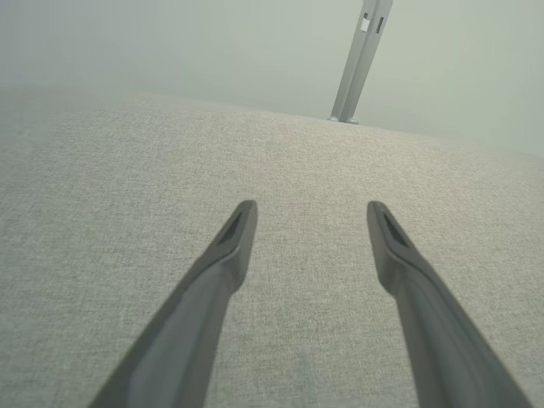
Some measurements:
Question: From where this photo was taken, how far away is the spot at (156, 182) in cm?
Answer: Around 22.9 cm

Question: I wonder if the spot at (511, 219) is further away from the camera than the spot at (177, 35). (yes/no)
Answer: No

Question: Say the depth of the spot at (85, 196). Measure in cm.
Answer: Around 20.9 cm

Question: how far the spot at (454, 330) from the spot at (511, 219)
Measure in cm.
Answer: Around 29.6 cm

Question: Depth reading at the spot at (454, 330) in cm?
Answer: Around 6.0 cm

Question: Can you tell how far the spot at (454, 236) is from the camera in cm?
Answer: Around 23.3 cm

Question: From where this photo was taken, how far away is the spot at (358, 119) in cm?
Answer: Around 79.2 cm

